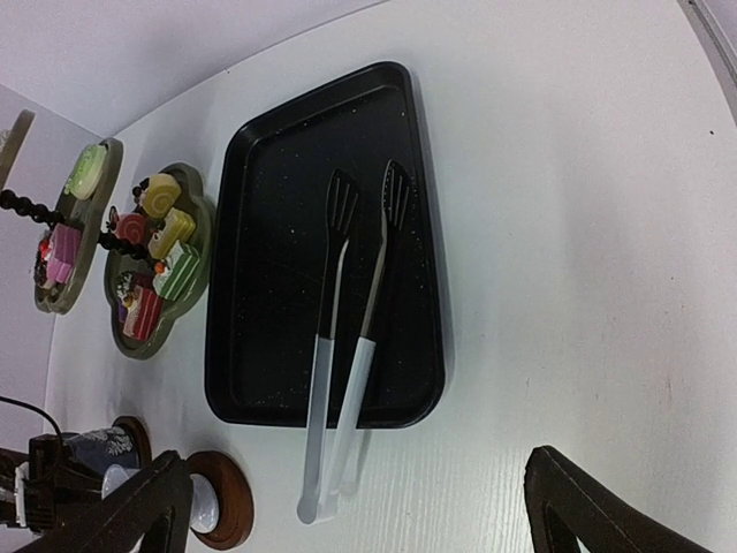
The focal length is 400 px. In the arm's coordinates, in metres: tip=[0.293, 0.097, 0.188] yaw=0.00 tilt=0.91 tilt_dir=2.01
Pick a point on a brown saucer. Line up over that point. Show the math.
Brown saucer: pixel (226, 477)
Going straight down, the gripper lands at: (490, 429)
Offset right in the image ≈ -0.251 m
Offset up in the image ≈ -0.053 m
Image right, in the arm's axes = (cos(yaw), sin(yaw)) = (cos(0.00), sin(0.00)) = (1.000, 0.000)
Image up, in the arm's axes = (-sin(yaw), cos(yaw)) = (0.000, 1.000)
Move = offset right × image right + offset up × image up = -0.251 × (1.000, 0.000) + (-0.053) × (0.000, 1.000) = (-0.251, -0.053) m
New position = tip + move = (0.293, 0.097) + (-0.251, -0.053) = (0.042, 0.044) m
Distance to move = √((-0.251)² + (-0.053)²) = 0.257 m
Lined up to begin with (within 0.02 m)? 0.257 ≥ 0.02, so no
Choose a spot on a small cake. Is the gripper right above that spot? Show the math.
Small cake: pixel (175, 271)
Going straight down, the gripper lands at: (490, 429)
Offset right in the image ≈ -0.322 m
Offset up in the image ≈ 0.168 m
Image right, in the arm's axes = (cos(yaw), sin(yaw)) = (cos(0.00), sin(0.00)) = (1.000, 0.000)
Image up, in the arm's axes = (-sin(yaw), cos(yaw)) = (0.000, 1.000)
Move = offset right × image right + offset up × image up = -0.322 × (1.000, 0.000) + 0.168 × (0.000, 1.000) = (-0.322, 0.168) m
New position = tip + move = (0.293, 0.097) + (-0.322, 0.168) = (-0.029, 0.265) m
Distance to move = √((-0.322)² + 0.168²) = 0.363 m
Lined up (within 0.02 m)? 0.363 ≥ 0.02, so no
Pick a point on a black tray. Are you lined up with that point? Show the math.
Black tray: pixel (351, 126)
Going straight down, the gripper lands at: (490, 429)
Offset right in the image ≈ -0.104 m
Offset up in the image ≈ 0.297 m
Image right, in the arm's axes = (cos(yaw), sin(yaw)) = (cos(0.00), sin(0.00)) = (1.000, 0.000)
Image up, in the arm's axes = (-sin(yaw), cos(yaw)) = (0.000, 1.000)
Move = offset right × image right + offset up × image up = -0.104 × (1.000, 0.000) + 0.297 × (0.000, 1.000) = (-0.104, 0.297) m
New position = tip + move = (0.293, 0.097) + (-0.104, 0.297) = (0.189, 0.394) m
Distance to move = √((-0.104)² + 0.297²) = 0.315 m
Lined up (within 0.02 m)? 0.315 ≥ 0.02, so no
